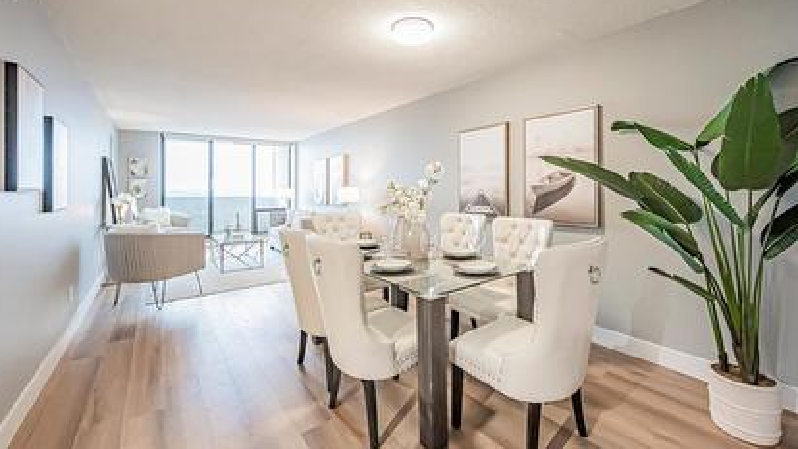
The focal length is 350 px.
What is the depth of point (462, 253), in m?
2.459
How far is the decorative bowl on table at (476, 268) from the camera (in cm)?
208.4
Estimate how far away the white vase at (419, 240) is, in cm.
244.1
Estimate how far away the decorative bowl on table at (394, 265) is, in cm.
210.5
